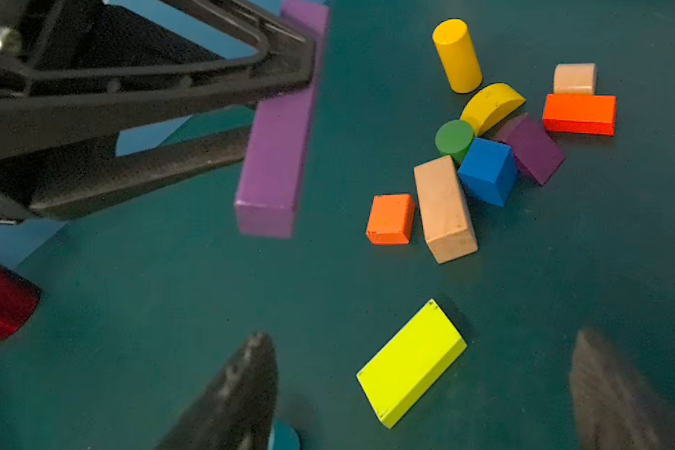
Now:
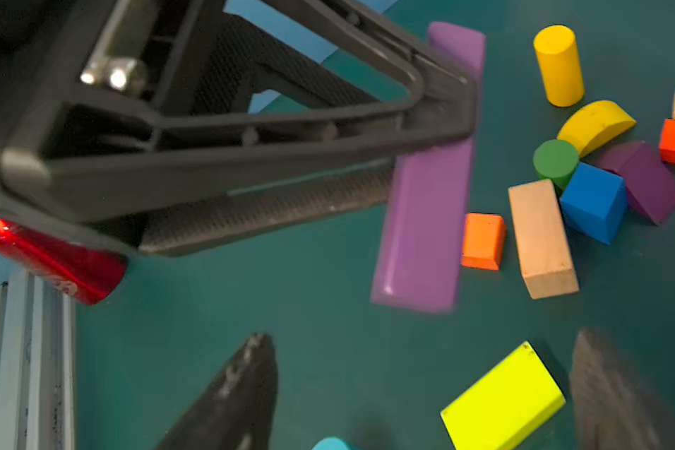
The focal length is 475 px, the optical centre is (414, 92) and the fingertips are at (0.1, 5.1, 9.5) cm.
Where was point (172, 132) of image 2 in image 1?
[44, 83]
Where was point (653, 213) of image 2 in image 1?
[538, 175]
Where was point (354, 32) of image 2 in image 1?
[208, 5]
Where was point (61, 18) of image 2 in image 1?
out of view
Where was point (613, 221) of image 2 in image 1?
[504, 186]
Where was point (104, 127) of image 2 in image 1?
out of view
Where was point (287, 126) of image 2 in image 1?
[148, 79]
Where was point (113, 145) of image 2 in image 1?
out of view
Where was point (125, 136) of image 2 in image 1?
[2, 88]
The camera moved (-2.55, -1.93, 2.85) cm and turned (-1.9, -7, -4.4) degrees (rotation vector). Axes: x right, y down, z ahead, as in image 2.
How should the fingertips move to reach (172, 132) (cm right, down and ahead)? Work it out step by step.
Match in image 1: (44, 83)
Lens distortion: small
With the camera's turn undone = (44, 83) rotated by (1.9, 7, 4.4) degrees = (131, 45)
Shift in y = 45 - 132 = -87 px
Pixels from centre = 45 - 92 = -47 px
Depth = (focal length * move down - pixels from centre * move ahead) / shift = (475 * (-1.93) - (-47) * 2.85) / (-87) = (-916.75 - (-133.95)) / (-87) = -782.8 / (-87) = 9.0 cm
Right of the camera = (x - centre x) * depth / focal length = (172 - 414) * 9.0 / 475 = -4.6 cm
Down from the camera = (y - centre y) * depth / focal length = (132 - 92) * 9.0 / 475 = 0.8 cm
From the fingertips = (right, down, depth) - fingertips = (-4.6, 0.8, 9.0) - (0.1, 5.1, 9.5) = (-4.7, -4.3, -0.5) cm
Between the fingers? no
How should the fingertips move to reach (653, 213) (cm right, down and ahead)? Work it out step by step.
Match in image 1: (538, 175)
Lens distortion: small
With the camera's turn undone = (538, 175) rotated by (1.9, 7, 4.4) degrees = (595, 174)
Shift in x = 595 - 653 = -58 px
Pixels from centre = 595 - 414 = 181 px
Depth = (focal length * move right - pixels from centre * move ahead) / shift = (475 * (-2.55) - 181 * 2.85) / (-58) = (-1211.25 - 515.85) / (-58) = -1727.1 / (-58) = 29.8 cm
Right of the camera ≈ 15.0 cm
Down from the camera ≈ 7.1 cm
From the fingertips = (right, down, depth) - fingertips = (15.0, 7.1, 29.8) - (0.1, 5.1, 9.5) = (14.9, 2.0, 20.3) cm
Between the fingers? no
